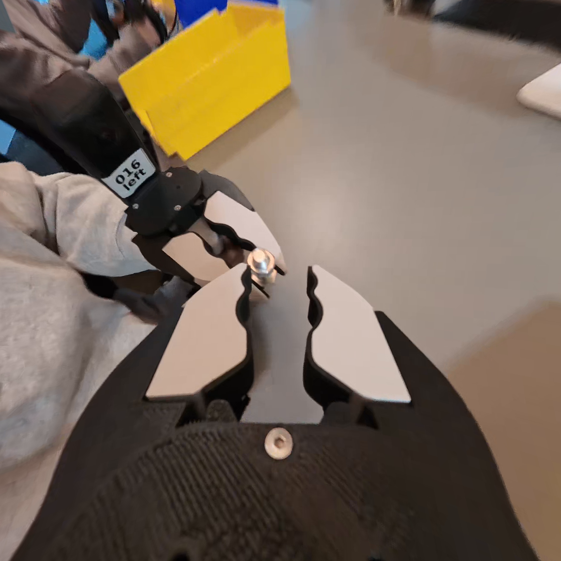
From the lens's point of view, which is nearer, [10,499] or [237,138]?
[10,499]

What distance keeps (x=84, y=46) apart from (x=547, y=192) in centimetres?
139.1

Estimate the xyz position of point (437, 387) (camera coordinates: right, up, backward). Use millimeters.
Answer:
(45, -30, -67)

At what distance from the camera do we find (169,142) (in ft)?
1.369

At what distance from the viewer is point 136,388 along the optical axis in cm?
6.4

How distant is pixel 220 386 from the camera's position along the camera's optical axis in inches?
2.61

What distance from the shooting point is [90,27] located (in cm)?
86.2

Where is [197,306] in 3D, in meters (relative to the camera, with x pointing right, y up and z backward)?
(-0.034, -0.011, -0.095)

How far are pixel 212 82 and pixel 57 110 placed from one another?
0.348 meters

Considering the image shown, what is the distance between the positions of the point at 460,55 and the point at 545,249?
364 mm

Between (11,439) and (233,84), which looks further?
(233,84)

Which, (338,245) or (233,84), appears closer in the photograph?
(338,245)

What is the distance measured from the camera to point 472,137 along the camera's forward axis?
29.7 cm

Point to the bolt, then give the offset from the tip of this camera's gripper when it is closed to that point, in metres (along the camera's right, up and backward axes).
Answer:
(261, 266), offset (-0.011, 0.001, 0.000)

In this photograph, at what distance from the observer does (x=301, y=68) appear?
0.494m

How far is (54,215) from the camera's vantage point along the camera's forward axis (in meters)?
0.313

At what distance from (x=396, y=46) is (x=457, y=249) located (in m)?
0.445

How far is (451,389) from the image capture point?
0.066 m
